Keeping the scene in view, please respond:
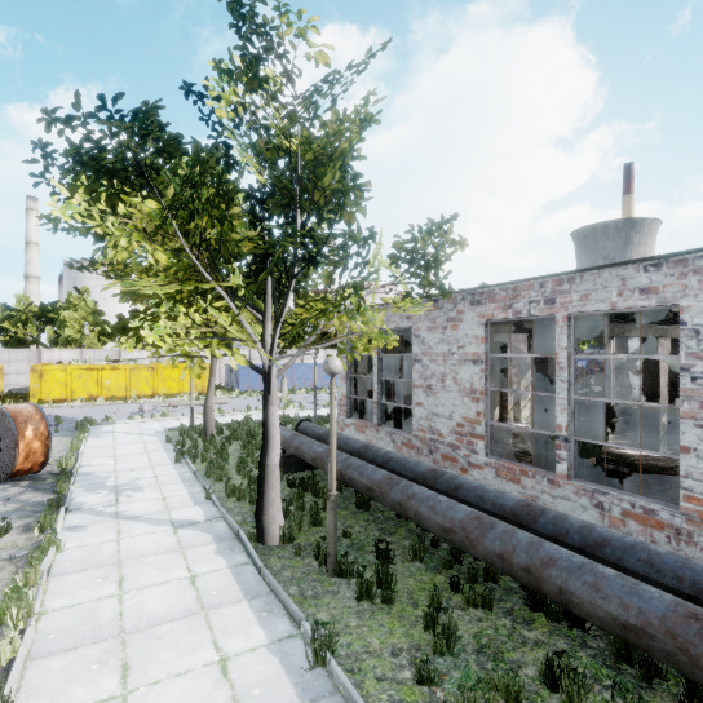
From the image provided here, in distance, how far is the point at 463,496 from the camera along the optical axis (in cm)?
716

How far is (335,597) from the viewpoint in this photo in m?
5.99

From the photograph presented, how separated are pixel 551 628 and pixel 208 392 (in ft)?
45.0

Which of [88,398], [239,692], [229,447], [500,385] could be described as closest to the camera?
[239,692]

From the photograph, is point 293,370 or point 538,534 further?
point 293,370

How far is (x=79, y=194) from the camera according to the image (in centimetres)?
442

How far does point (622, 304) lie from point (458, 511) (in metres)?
4.48

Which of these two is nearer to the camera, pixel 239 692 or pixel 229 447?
pixel 239 692

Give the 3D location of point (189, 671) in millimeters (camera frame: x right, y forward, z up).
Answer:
(-1818, 4511, -3572)

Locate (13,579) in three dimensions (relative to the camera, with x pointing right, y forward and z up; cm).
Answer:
(-483, 563, -326)

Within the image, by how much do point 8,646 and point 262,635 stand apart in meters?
2.90

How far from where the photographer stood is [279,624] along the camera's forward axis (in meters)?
5.35

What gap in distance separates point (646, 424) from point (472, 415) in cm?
912

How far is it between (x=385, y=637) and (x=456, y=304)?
742cm

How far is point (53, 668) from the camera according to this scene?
446 cm

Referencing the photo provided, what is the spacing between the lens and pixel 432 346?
36.8 ft

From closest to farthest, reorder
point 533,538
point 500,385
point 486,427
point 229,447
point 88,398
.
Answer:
1. point 533,538
2. point 486,427
3. point 229,447
4. point 500,385
5. point 88,398

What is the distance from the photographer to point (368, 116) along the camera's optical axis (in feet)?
16.1

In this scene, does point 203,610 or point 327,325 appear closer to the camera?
point 203,610

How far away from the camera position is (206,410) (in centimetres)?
1615

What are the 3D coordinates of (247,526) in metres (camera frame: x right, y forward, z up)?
(-2.14, 8.31, -3.57)

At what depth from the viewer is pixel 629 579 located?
428 cm

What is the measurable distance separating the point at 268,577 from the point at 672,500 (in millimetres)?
8959
